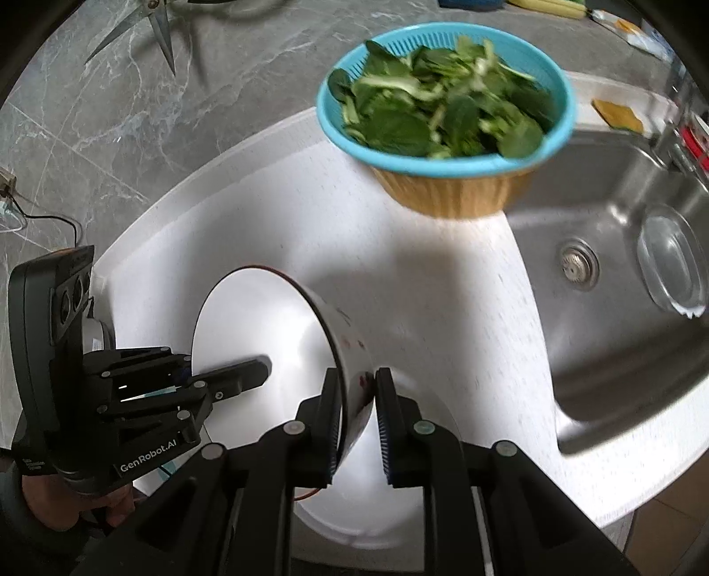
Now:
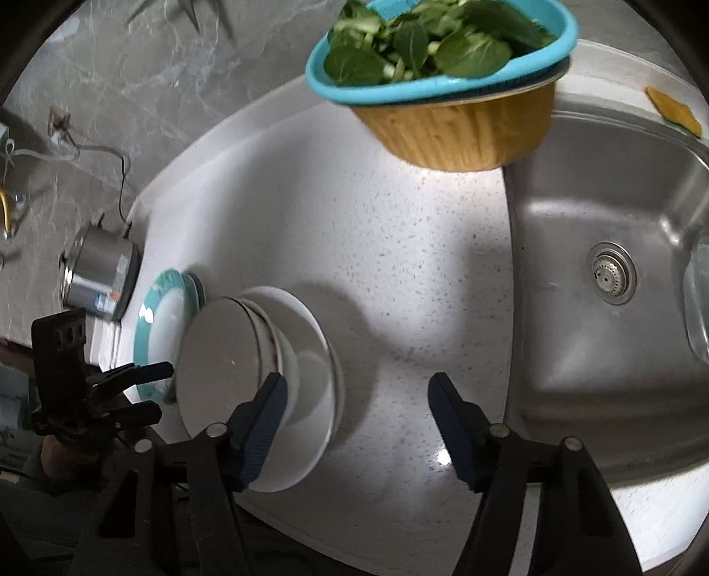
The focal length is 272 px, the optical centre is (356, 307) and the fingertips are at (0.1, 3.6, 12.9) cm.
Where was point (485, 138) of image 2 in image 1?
[503, 194]
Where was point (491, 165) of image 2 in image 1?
[497, 210]
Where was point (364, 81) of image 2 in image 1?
[405, 146]
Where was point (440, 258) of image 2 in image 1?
[478, 302]
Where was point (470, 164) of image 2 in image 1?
[483, 213]
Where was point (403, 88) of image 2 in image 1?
[458, 164]
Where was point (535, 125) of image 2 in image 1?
[535, 174]
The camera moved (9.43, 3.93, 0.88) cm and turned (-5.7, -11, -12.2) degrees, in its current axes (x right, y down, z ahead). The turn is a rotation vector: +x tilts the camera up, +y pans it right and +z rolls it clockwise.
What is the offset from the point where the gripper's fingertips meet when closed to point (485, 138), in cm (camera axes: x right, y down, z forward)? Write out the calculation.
Match in image 1: (503, 194)
Lens distortion: too large to triangulate
Depth by eye ≈ 15.9 cm
Right of the camera ≈ 9.7 cm
Down from the camera ≈ -12.7 cm
From the fingertips = (right, down, depth) − fingertips = (9.7, -12.7, 15.9) − (0.1, 3.6, 12.9) = (9.6, -16.3, 3.0) cm
Would closing now pinch that exact spot? no
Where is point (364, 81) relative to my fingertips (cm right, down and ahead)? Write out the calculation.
Match in image 1: (405, 146)
Lens distortion: too large to triangulate
Depth by eye ≈ 14.8 cm
Right of the camera ≈ 0.6 cm
Down from the camera ≈ -16.5 cm
From the fingertips = (right, down, depth) − fingertips = (0.6, -16.5, 14.8) − (0.1, 3.6, 12.9) = (0.5, -20.1, 1.9) cm
Would closing now pinch that exact spot? no
